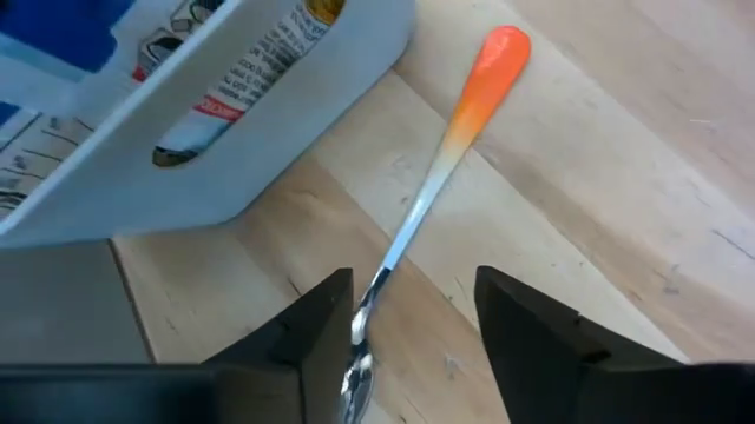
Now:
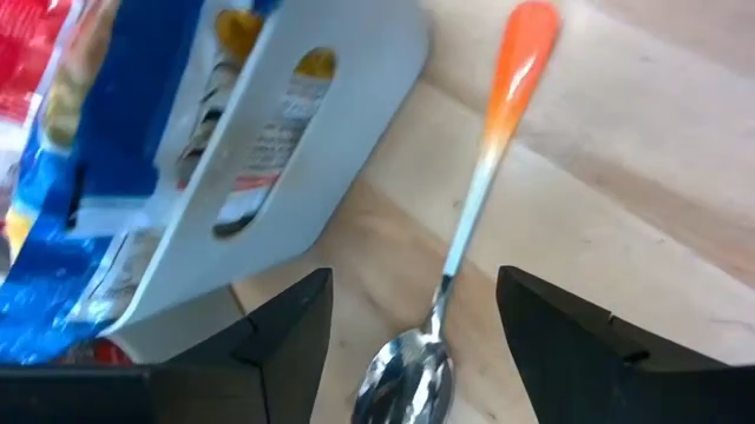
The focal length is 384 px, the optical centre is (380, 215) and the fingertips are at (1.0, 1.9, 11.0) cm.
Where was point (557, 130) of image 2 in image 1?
[511, 147]
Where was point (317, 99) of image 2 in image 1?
[312, 41]
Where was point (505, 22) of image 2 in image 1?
[484, 39]
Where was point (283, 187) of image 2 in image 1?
[239, 133]
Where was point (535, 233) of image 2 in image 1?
[475, 240]
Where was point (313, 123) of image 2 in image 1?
[294, 67]
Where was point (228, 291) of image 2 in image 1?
[108, 248]
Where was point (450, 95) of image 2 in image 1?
[417, 93]
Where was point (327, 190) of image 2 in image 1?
[274, 156]
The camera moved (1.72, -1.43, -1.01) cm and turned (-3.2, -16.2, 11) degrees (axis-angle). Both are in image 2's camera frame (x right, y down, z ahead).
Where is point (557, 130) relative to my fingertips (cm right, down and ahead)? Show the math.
Match in image 1: (511, 147)
Lens distortion: small
Corrected for the turn = (511, 147) rotated by (3.2, 16.2, -11) degrees = (630, 73)
Disparity in x = 630 − 557 = 73 px
Pixels from centre = 630 − 380 = 250 px
Depth = (focal length × move right − pixels from centre × move ahead) ÷ disparity = (384 × 1.72 − 250 × (-1.01)) ÷ 73 = (660.48 − (-252.5)) ÷ 73 = 912.98 ÷ 73 = 12.5 cm
Right of the camera = (x − centre x) × depth ÷ focal length = (557 − 380) × 12.5 ÷ 384 = 5.8 cm
Down from the camera = (y − centre y) × depth ÷ focal length = (130 − 215) × 12.5 ÷ 384 = -2.8 cm
Offset = (right, down, depth) − fingertips = (5.8, -2.8, 12.5) − (1.0, 1.9, 11.0) = (4.8, -4.7, 1.5) cm
Would closing now pinch that exact spot? no
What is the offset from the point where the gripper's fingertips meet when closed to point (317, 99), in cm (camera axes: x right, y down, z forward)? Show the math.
Match in image 1: (312, 41)
Lens distortion: small
Corrected for the turn = (312, 41) rotated by (3.2, 16.2, -11) degrees = (386, 25)
Disparity in y = 25 − 99 = -74 px
Pixels from centre = 25 − 215 = -190 px
Depth = (focal length × move down − pixels from centre × move ahead) ÷ disparity = (384 × (-1.43) − (-190) × (-1.01)) ÷ (-74) = (-549.12 − 191.9) ÷ (-74) = -741.02 ÷ (-74) = 10.0 cm
Right of the camera = (x − centre x) × depth ÷ focal length = (317 − 380) × 10.0 ÷ 384 = -1.6 cm
Down from the camera = (y − centre y) × depth ÷ focal length = (99 − 215) × 10.0 ÷ 384 = -3.0 cm
Offset = (right, down, depth) − fingertips = (-1.6, -3.0, 10.0) − (1.0, 1.9, 11.0) = (-2.6, -4.9, -1.0) cm
Would closing now pinch that exact spot? no
